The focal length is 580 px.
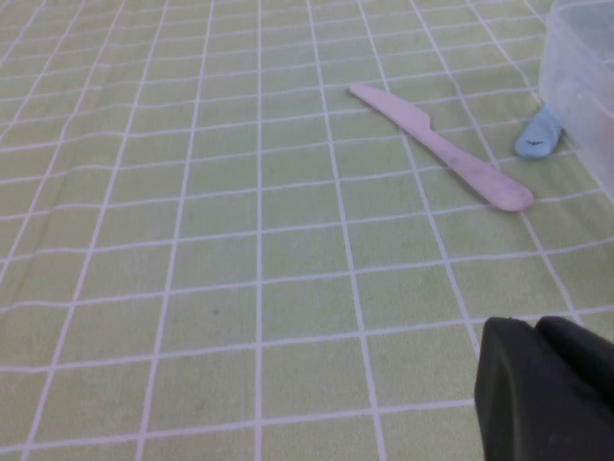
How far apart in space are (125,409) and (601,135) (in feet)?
0.974

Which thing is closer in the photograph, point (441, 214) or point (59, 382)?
point (59, 382)

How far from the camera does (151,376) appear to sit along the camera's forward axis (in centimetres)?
28.3

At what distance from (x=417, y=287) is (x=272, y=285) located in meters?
0.078

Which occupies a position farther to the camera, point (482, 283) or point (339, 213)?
point (339, 213)

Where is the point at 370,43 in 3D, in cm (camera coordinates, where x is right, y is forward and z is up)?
(5.5, 52.4, 17.2)

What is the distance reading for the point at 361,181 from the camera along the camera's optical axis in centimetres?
37.7

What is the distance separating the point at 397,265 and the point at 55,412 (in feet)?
0.606

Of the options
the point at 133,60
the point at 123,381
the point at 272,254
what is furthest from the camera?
the point at 133,60

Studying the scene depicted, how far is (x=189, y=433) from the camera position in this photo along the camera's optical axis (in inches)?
10.15

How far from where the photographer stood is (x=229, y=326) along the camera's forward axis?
0.988 ft

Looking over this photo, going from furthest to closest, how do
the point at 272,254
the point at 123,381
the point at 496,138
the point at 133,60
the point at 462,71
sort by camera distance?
the point at 133,60 > the point at 462,71 > the point at 496,138 > the point at 272,254 > the point at 123,381

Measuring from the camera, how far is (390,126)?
1.380 feet

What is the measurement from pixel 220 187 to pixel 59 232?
106 millimetres

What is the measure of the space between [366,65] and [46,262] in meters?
0.296

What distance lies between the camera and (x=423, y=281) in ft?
1.008

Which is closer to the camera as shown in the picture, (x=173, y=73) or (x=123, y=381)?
(x=123, y=381)

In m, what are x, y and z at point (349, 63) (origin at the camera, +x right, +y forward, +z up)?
(0.035, 0.501, 0.147)

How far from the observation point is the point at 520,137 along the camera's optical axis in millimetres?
388

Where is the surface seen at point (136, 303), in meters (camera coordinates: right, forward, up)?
(-0.095, 0.322, -0.037)

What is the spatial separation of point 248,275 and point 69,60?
1.223ft

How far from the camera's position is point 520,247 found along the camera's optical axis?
0.317m

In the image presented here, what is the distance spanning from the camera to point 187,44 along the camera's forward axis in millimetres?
569
